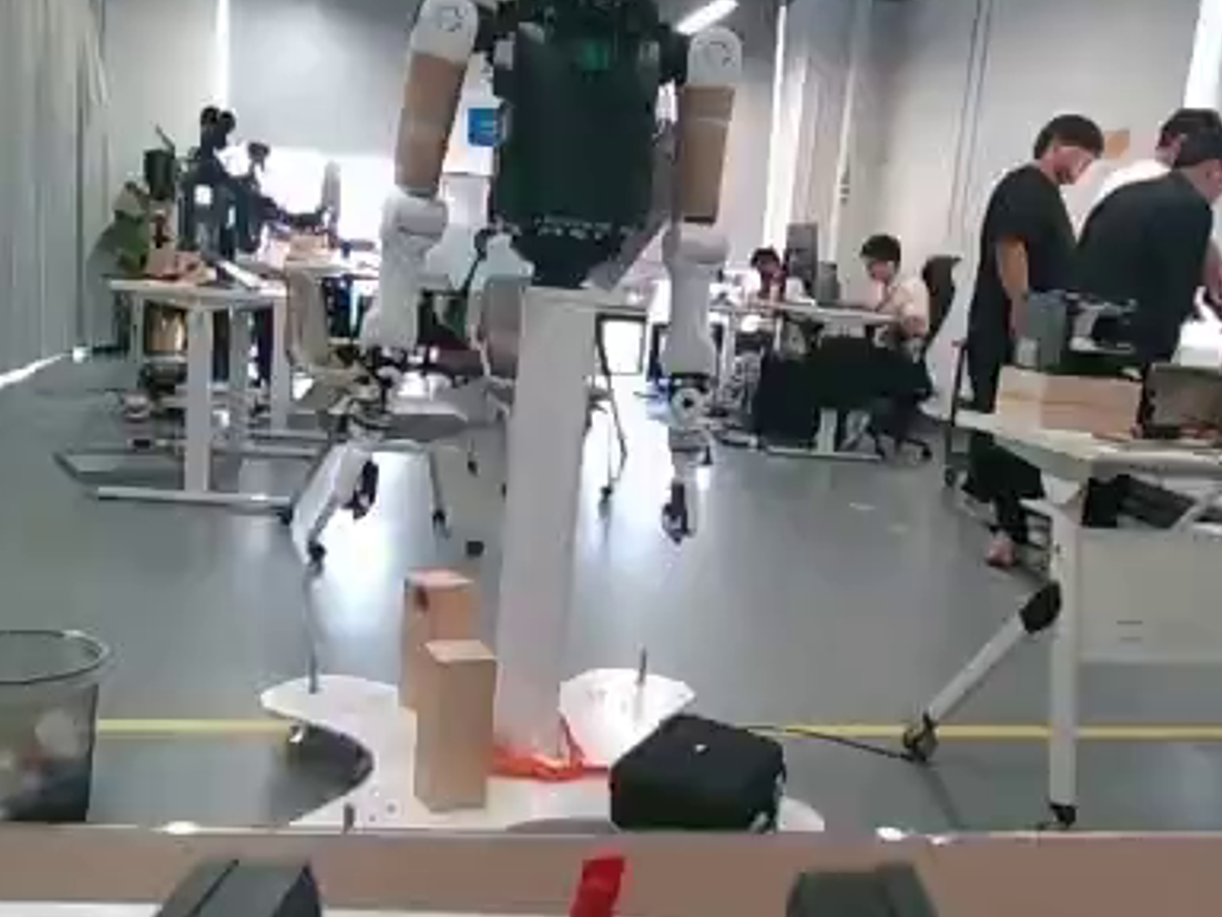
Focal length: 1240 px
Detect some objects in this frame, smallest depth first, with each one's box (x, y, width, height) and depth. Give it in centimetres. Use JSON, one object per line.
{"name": "black bag", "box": [611, 713, 175, 118], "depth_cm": 185.8}
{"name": "wooden block", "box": [414, 640, 82, 172], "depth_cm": 185.8}
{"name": "wooden block", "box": [398, 570, 83, 140], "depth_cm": 218.2}
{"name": "cardboard box", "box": [996, 366, 146, 73], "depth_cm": 230.9}
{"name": "white table", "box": [95, 280, 198, 236], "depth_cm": 405.0}
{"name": "white table", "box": [767, 302, 127, 160], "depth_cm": 670.4}
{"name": "office chair", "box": [872, 255, 89, 207], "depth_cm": 694.0}

